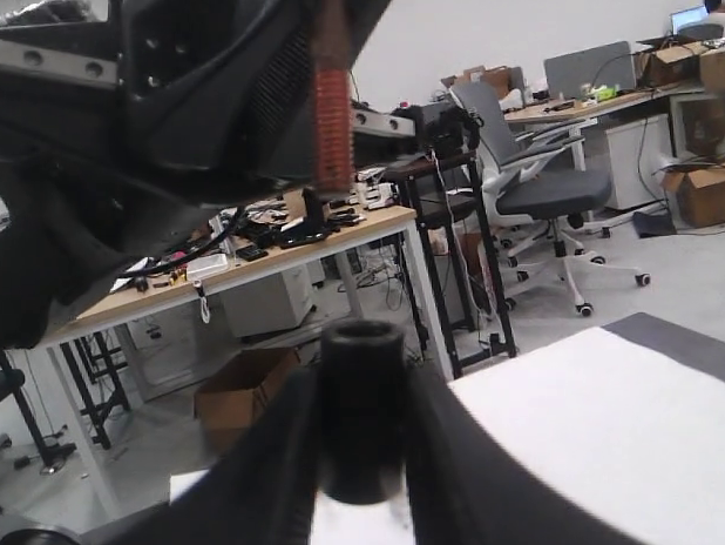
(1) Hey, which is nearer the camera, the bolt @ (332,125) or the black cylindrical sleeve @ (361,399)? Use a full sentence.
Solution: Looking at the bolt @ (332,125) and the black cylindrical sleeve @ (361,399), what sits nearer the lens is the black cylindrical sleeve.
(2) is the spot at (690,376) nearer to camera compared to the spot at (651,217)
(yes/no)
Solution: Yes.
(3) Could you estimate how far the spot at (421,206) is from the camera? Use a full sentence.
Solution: The spot at (421,206) has a depth from the camera of 6.9 feet.
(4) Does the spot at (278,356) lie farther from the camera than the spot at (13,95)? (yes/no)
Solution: Yes.
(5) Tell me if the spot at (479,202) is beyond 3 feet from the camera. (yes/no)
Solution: Yes.
